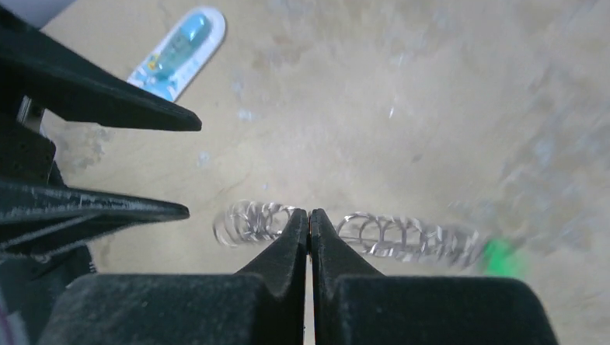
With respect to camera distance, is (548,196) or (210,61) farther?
(210,61)

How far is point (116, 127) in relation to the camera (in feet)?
0.589

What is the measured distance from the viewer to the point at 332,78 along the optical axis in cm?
36.4

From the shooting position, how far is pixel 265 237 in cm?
34.7

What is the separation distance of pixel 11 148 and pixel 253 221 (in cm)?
22.2

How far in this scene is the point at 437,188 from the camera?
1.021 ft

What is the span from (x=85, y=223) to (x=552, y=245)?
0.337 m

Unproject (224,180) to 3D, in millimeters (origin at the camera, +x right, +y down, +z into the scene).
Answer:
(-88, 9, 373)

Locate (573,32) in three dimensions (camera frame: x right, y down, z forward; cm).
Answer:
(25.0, -13.1, 30.7)

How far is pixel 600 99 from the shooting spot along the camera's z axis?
290mm

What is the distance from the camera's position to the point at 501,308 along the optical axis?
0.101ft

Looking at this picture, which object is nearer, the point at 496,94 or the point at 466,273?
the point at 466,273

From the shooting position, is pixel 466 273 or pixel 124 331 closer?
pixel 124 331

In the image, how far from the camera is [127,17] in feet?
1.534

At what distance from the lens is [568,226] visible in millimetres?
276

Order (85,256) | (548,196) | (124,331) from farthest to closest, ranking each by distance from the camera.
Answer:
(85,256), (548,196), (124,331)

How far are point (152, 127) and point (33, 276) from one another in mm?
369

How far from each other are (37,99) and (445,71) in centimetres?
32.2

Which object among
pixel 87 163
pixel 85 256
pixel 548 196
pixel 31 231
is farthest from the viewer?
pixel 87 163

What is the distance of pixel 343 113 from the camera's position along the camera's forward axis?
35.2 centimetres

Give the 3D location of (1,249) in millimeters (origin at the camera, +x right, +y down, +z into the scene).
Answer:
(-132, 33, 148)

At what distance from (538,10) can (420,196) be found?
0.214 meters

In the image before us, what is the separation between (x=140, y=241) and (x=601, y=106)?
0.480 m
